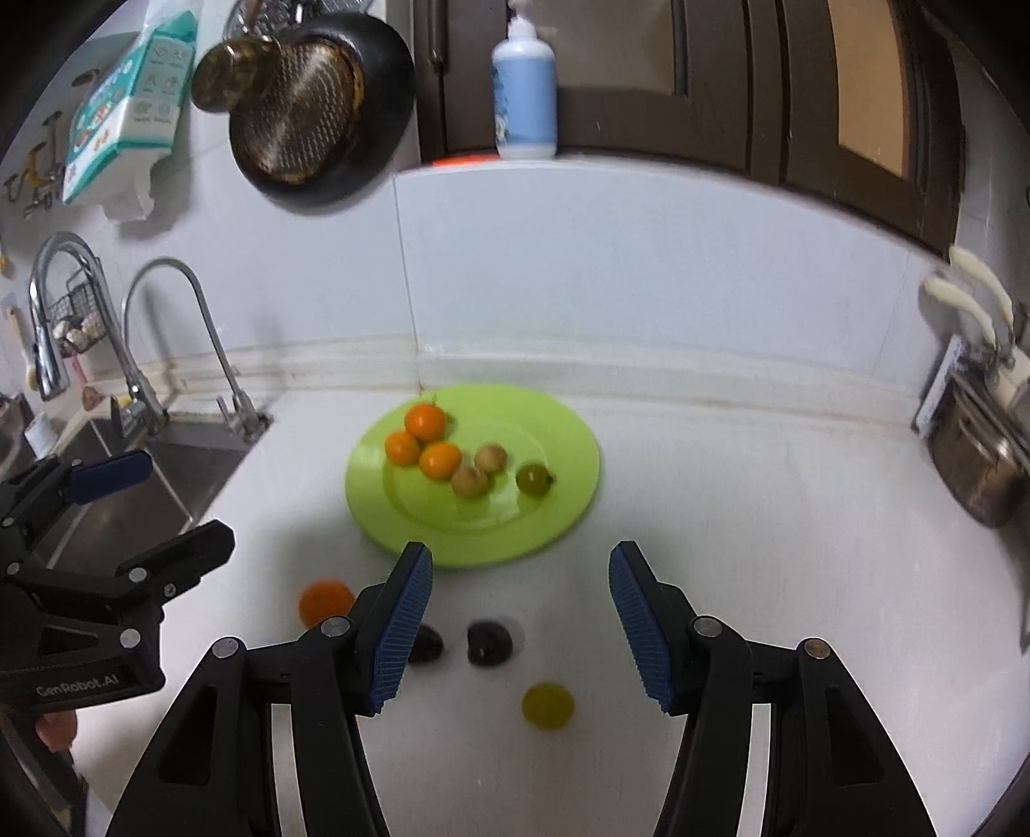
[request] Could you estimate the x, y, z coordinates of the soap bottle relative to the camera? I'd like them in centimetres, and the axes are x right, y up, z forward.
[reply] (1.6, 30.3, 25.7)
